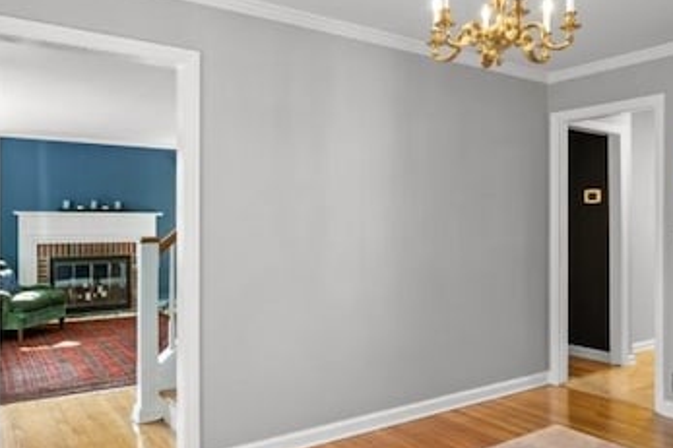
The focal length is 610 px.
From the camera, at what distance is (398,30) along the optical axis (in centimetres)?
378

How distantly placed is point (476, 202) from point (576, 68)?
1.33 m

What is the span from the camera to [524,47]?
6.33ft

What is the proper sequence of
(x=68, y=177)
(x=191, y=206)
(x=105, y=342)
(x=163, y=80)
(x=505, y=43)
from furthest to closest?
1. (x=68, y=177)
2. (x=105, y=342)
3. (x=163, y=80)
4. (x=191, y=206)
5. (x=505, y=43)

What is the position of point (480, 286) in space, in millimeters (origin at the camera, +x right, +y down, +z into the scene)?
(1066, 455, 4404)

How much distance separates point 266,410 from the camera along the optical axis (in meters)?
3.47

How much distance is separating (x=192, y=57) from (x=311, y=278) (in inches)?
54.6

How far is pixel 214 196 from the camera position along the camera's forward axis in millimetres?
3285

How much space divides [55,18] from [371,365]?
258 cm

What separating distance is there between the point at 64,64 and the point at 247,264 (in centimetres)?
271

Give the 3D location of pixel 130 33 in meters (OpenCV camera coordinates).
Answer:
(-0.99, -0.93, 3.06)

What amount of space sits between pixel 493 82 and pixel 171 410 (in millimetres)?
3188

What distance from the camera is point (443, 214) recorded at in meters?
4.19

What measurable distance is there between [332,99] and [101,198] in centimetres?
640

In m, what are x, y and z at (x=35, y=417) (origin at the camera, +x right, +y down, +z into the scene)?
(-1.99, 1.30, 4.28)

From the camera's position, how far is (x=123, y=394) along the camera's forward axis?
4799 mm

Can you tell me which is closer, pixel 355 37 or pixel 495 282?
pixel 355 37

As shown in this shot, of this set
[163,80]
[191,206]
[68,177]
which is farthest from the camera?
[68,177]

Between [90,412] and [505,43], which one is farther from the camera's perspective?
[90,412]

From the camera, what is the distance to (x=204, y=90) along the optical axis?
3243 mm

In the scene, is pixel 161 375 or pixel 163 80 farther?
pixel 163 80

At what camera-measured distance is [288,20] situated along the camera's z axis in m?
3.50

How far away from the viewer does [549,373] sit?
15.7 ft
